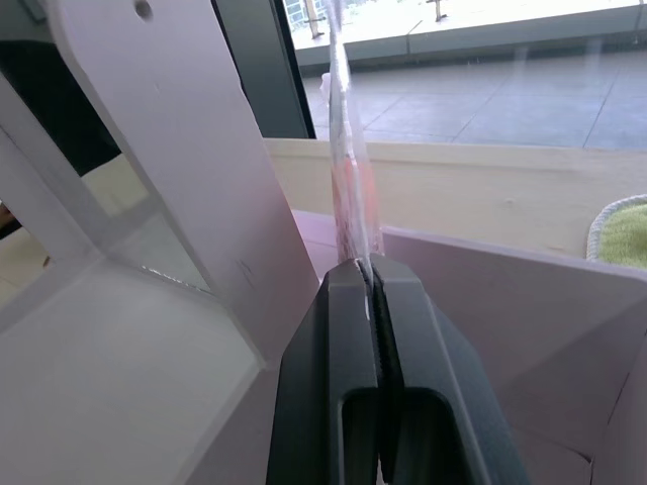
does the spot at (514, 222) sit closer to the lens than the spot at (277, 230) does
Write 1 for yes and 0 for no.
0
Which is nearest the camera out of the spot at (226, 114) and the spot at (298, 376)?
The spot at (298, 376).
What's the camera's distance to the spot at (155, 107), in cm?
Roughly 8.7 centimeters.
